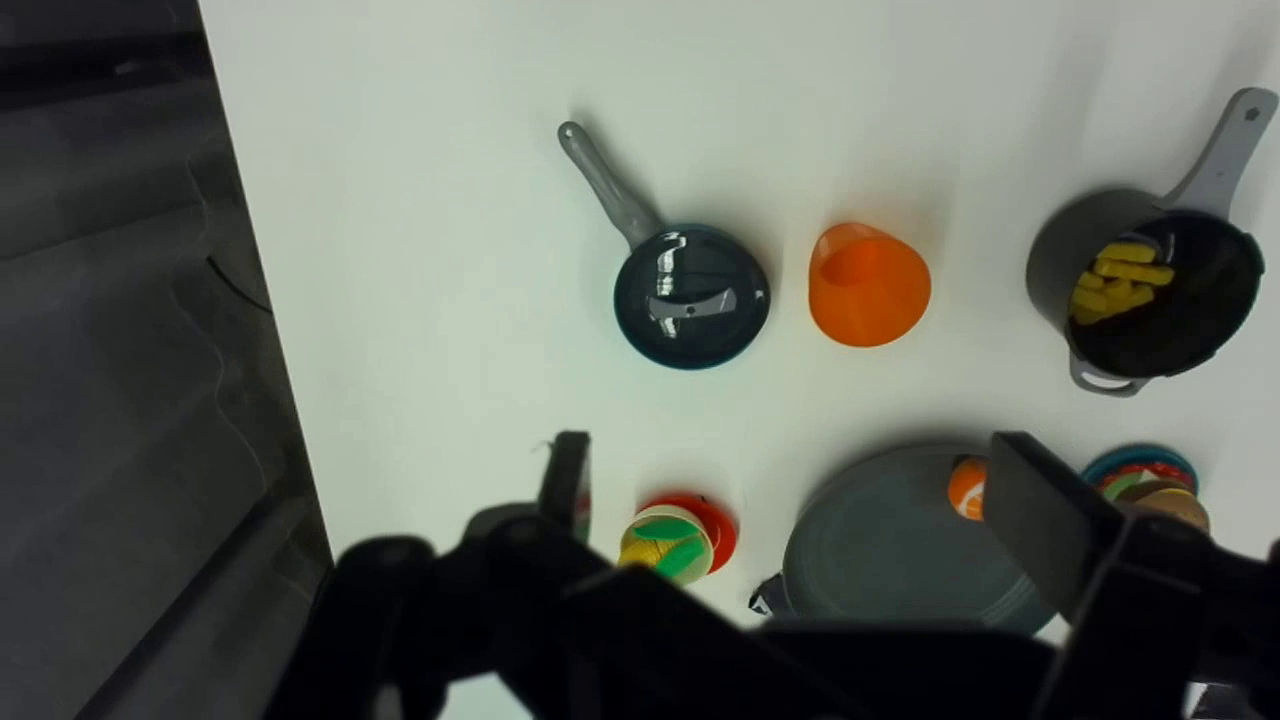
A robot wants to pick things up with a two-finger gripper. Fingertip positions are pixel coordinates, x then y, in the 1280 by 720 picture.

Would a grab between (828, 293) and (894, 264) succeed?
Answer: No

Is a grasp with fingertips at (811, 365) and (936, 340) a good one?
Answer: No

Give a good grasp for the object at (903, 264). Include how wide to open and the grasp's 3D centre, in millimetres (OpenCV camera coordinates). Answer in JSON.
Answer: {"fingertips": [[801, 306], [921, 245]], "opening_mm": 90, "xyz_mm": [153, -60, 517]}

